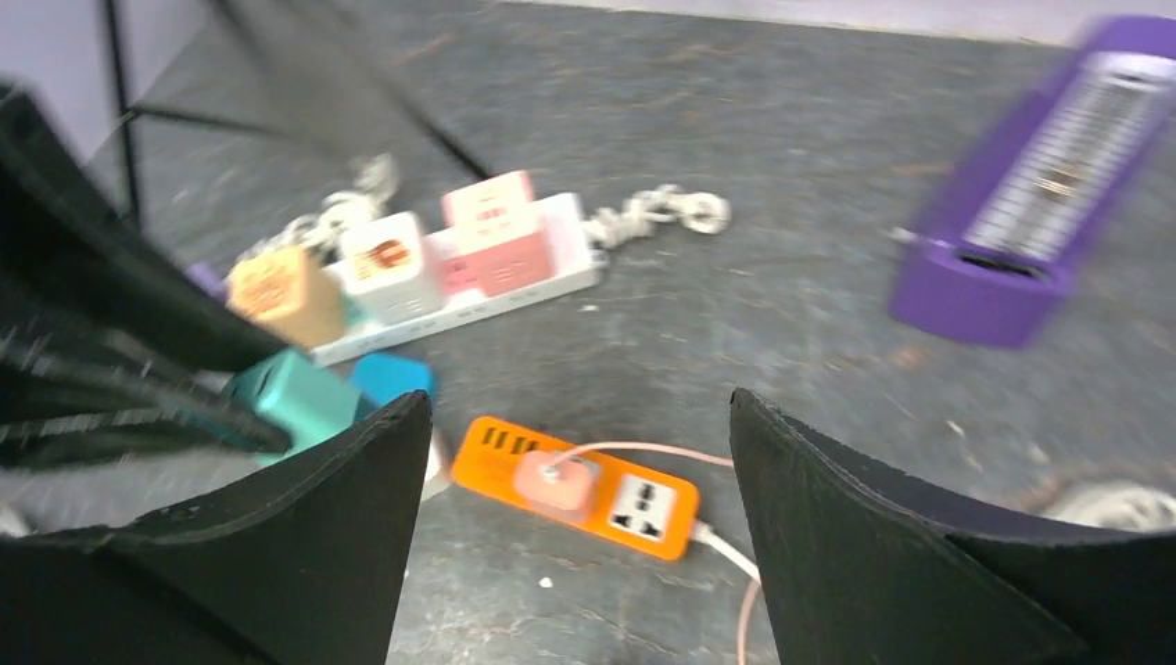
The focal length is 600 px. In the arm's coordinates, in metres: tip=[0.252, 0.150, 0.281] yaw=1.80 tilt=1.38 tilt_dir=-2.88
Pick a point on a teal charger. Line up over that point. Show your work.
Teal charger: pixel (291, 391)
Going straight down, the gripper lands at: (650, 550)
Gap right in the image: about -0.107 m
Gap up in the image: about 0.025 m
Image right, in the arm's axes = (cos(yaw), sin(yaw)) = (cos(1.80), sin(1.80)) = (-0.227, 0.974)
Image up, in the arm's axes = (-sin(yaw), cos(yaw)) = (-0.974, -0.227)
Move = gap right * image right + gap up * image up = -0.107 * (-0.227, 0.974) + 0.025 * (-0.974, -0.227) = (0.000, -0.110) m
Goal = tip + move = (0.252, 0.150) + (0.000, -0.110) = (0.252, 0.040) m
Length of the move = sqrt(0.000^2 + (-0.110)^2) = 0.110 m
Lined up before the move (within 0.02 m)? 0.110 >= 0.02, so no
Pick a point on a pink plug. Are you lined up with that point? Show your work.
Pink plug: pixel (552, 488)
Going straight down, the gripper lands at: (650, 550)
Gap right in the image: about -0.049 m
Gap up in the image: about 0.028 m
Image right, in the arm's axes = (cos(yaw), sin(yaw)) = (cos(1.80), sin(1.80)) = (-0.227, 0.974)
Image up, in the arm's axes = (-sin(yaw), cos(yaw)) = (-0.974, -0.227)
Move = gap right * image right + gap up * image up = -0.049 * (-0.227, 0.974) + 0.028 * (-0.974, -0.227) = (-0.016, -0.054) m
Goal = tip + move = (0.252, 0.150) + (-0.016, -0.054) = (0.236, 0.096) m
Length of the move = sqrt((-0.016)^2 + (-0.054)^2) = 0.056 m
Lined up (within 0.02 m)? 0.056 >= 0.02, so no
